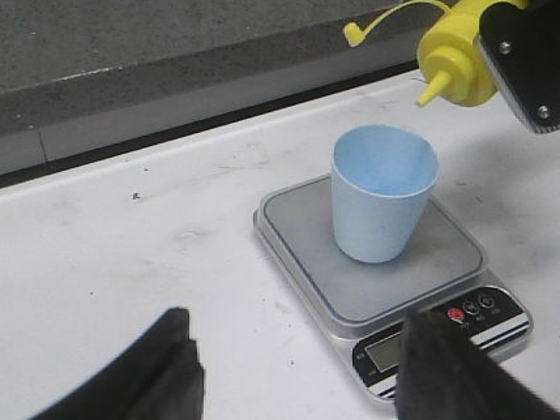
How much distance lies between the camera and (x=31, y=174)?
587mm

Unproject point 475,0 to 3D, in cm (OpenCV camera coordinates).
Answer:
(12.2, -13.0, 39.5)

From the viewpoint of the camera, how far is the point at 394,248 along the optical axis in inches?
18.22

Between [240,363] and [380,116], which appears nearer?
[240,363]

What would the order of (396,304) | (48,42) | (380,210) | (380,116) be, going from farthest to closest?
1. (380,116)
2. (48,42)
3. (396,304)
4. (380,210)

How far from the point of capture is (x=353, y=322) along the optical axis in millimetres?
440

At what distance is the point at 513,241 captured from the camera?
0.539 metres

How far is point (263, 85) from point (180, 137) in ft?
0.320

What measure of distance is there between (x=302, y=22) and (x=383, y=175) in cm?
21.7

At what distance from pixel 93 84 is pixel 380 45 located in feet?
1.007

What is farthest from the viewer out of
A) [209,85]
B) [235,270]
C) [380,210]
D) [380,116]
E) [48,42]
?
[380,116]

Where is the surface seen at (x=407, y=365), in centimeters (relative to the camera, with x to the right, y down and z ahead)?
(2.4, 3.0, 12.1)

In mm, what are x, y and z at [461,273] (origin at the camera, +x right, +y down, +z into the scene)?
(136, 47, 474)

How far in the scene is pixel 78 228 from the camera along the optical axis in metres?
0.543

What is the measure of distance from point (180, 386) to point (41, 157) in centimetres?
52.2

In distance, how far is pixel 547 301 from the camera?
1.625 ft

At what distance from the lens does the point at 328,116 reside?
0.662 metres

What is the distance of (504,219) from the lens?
21.98 inches

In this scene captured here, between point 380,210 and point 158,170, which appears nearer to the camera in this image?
point 380,210

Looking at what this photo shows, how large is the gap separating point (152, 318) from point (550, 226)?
1.132 ft

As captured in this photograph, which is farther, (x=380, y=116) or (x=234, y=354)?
(x=380, y=116)

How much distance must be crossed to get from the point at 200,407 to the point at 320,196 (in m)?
0.408

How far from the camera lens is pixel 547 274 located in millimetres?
514
